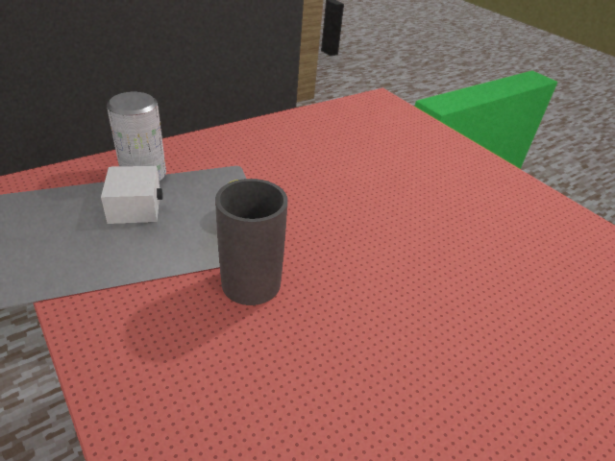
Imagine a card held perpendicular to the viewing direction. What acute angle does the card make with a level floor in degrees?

50

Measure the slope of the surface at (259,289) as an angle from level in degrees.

88

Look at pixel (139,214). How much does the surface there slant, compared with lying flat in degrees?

90

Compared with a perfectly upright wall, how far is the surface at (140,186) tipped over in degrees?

90

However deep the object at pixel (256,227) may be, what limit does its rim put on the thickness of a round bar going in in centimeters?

6.6

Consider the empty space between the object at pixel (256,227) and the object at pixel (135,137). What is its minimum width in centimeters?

20.9

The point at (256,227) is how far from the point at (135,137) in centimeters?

28.6

